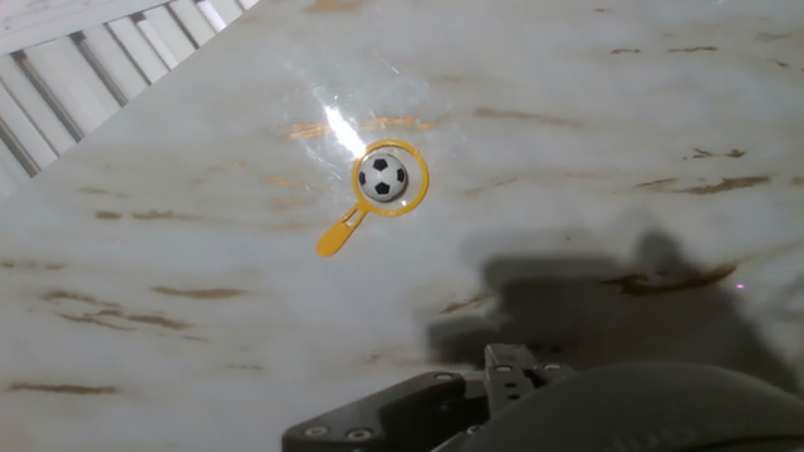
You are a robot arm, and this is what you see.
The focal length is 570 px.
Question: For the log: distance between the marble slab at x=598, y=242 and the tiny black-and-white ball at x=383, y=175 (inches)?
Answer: 7.1 in

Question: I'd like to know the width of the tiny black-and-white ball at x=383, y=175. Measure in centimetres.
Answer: 3.6 cm

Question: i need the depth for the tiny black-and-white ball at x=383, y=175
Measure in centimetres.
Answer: 41.3 cm

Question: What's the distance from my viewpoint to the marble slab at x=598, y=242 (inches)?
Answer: 17.8 in

